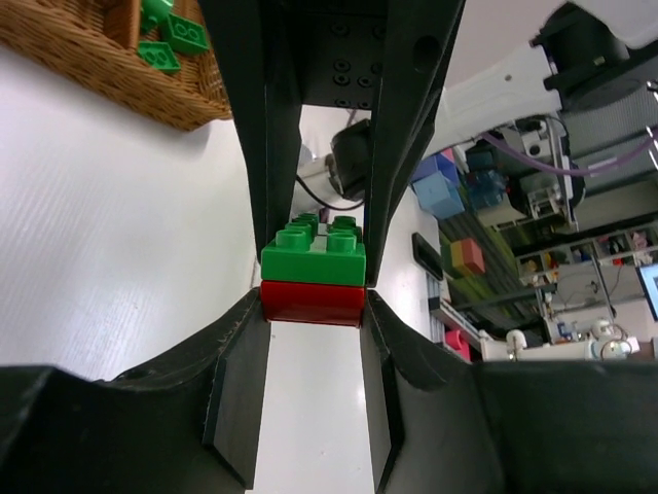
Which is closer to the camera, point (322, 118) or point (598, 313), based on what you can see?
point (322, 118)

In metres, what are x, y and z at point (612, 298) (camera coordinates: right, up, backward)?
(1.953, -0.360, -2.788)

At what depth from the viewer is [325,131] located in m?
0.73

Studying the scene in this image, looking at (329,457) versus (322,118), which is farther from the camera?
(322,118)

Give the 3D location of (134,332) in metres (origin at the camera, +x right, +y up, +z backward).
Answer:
(-0.172, -0.074, -0.346)

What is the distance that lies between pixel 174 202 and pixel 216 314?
0.412 feet

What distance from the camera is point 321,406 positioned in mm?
512

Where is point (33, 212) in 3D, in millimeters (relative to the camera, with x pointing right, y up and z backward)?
(-231, 27, -308)

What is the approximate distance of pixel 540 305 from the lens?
9.032 feet

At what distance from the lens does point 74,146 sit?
0.35 metres

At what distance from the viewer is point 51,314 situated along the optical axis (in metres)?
0.30

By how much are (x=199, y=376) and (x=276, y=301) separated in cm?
5.5

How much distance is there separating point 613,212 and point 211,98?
18.494 ft

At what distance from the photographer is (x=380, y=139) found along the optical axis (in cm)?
12.6

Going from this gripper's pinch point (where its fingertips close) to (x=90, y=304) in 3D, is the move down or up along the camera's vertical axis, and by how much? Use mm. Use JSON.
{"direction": "down", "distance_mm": 27}

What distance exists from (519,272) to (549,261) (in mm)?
418

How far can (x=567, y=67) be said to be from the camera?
0.38m

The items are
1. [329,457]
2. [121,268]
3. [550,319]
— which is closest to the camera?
[121,268]

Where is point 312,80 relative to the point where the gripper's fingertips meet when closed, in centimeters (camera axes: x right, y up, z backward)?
(-0.2, 8.8, -1.8)

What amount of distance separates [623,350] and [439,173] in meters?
0.60

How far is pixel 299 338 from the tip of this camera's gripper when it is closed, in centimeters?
38.0

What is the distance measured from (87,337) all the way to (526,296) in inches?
131.11

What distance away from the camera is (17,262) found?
29.0 cm

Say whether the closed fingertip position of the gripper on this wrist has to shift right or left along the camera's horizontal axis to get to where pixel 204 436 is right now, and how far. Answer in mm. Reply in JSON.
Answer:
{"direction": "left", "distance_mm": 17}

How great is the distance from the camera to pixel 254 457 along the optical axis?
11.9 cm

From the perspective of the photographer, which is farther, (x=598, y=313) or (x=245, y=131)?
(x=598, y=313)

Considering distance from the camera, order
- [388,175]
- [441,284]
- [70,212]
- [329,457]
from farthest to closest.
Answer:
[441,284] > [329,457] > [70,212] > [388,175]
